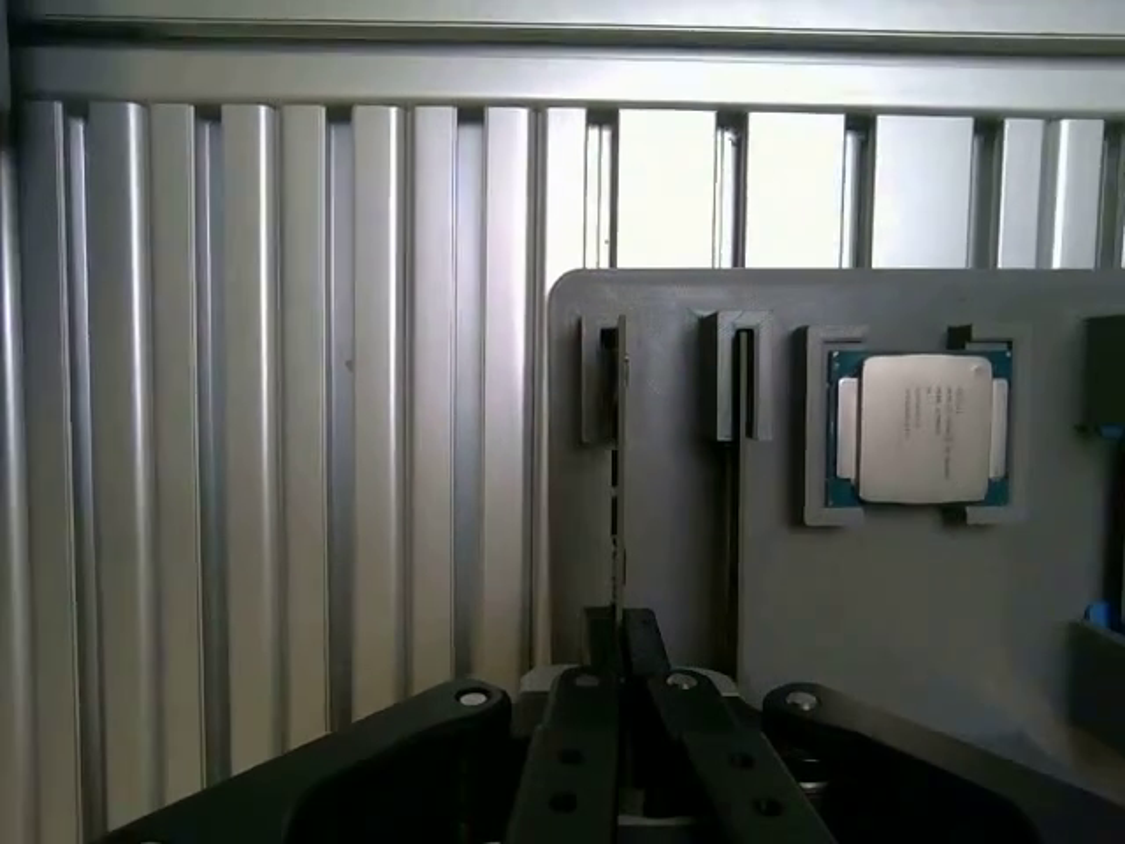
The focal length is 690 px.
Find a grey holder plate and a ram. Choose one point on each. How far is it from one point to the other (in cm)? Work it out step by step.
Grey holder plate: pixel (688, 526), depth ≈ 21.0 cm
Ram: pixel (616, 473), depth ≈ 20.9 cm
Offset across the image ≈ 2.7 cm
Depth offset = 21.0 - 20.9 = 0.1 cm
Distance = sqrt(offset across the image^2 + depth offset^2) = sqrt(2.7^2 + 0.1^2) = 2.7 cm
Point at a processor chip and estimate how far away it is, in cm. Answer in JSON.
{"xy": [916, 429], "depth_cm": 19.5}
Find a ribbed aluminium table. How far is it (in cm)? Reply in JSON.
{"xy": [264, 440], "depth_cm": 21.5}
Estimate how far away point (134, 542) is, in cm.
21.6
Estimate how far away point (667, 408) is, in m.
0.209
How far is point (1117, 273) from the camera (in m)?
0.208
